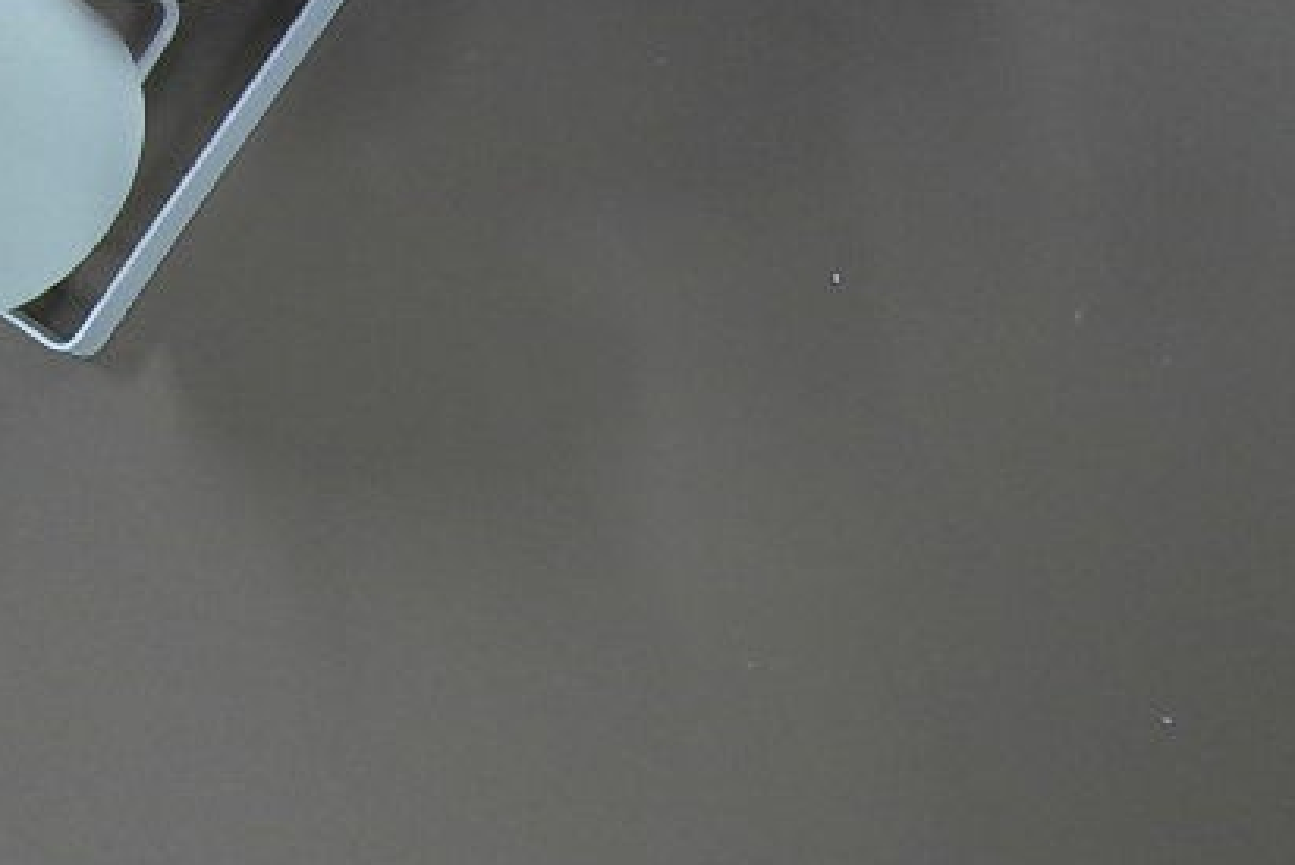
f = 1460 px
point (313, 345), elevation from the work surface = 0.0 inches
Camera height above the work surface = 14.3 inches
